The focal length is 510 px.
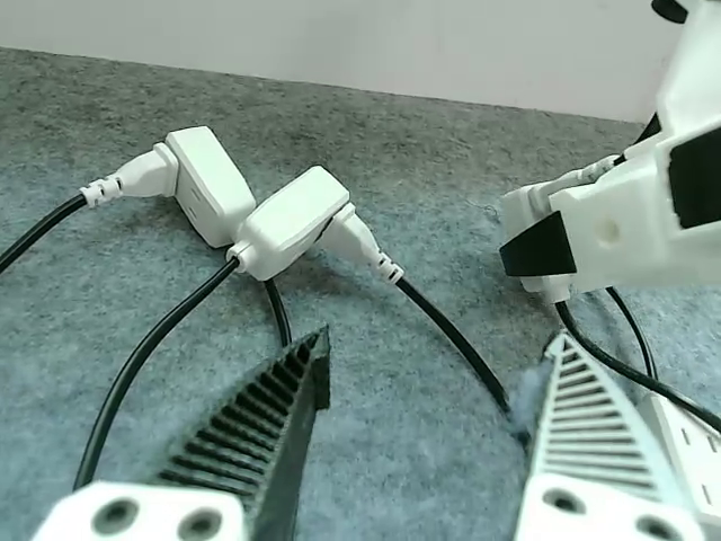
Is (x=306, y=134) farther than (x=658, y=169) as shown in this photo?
Yes

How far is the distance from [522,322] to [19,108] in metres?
0.268

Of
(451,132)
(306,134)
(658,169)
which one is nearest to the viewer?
(658,169)

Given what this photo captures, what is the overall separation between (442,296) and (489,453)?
0.075 metres

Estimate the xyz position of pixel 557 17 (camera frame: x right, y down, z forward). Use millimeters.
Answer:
(139, -180, 361)

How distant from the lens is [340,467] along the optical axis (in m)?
0.172

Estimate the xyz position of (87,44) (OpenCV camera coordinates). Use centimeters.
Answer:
(-16.0, -13.2, 29.8)

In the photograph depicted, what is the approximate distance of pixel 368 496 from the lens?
168 mm

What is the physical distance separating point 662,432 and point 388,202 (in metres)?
0.165

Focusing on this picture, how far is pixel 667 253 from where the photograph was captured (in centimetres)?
14.6

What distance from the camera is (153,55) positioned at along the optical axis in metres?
0.311

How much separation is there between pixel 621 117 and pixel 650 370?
294 millimetres

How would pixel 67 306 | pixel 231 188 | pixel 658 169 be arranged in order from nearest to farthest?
pixel 658 169
pixel 67 306
pixel 231 188

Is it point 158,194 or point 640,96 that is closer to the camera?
point 158,194

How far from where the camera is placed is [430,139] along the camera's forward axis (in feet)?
1.105

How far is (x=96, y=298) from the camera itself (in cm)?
19.3

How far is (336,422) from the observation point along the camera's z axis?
18.3 cm

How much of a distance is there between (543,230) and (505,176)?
15.1 centimetres

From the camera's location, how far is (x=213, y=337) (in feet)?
0.634

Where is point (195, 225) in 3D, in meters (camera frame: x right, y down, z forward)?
(-0.073, -0.020, 0.225)

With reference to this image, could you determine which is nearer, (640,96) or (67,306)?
(67,306)

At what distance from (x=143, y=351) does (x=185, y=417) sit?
1.10 inches

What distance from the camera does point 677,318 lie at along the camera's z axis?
0.275 metres
